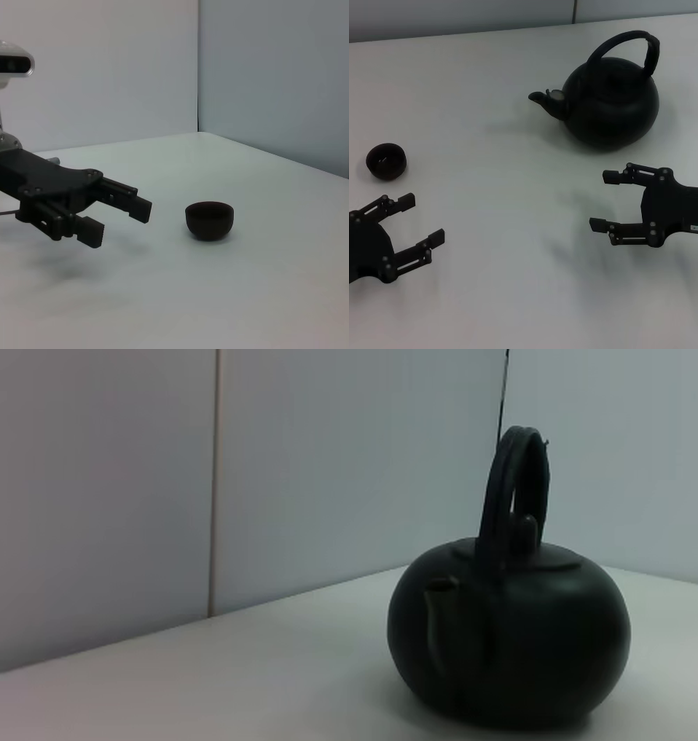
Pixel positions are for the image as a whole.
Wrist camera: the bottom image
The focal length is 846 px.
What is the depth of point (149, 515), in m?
0.54
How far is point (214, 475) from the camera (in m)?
0.58
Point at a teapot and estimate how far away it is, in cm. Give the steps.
Position in the image: (508, 638)
Edges: (446, 543), (622, 670)
Span in pixels = √((622 - 446)² + (670 - 543)²) = 217 px
True span ≈ 11.7 cm
Distance = focal length · true span / span in pixels = 846 · 11.7 / 217 = 45.6 cm
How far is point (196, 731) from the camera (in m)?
0.42
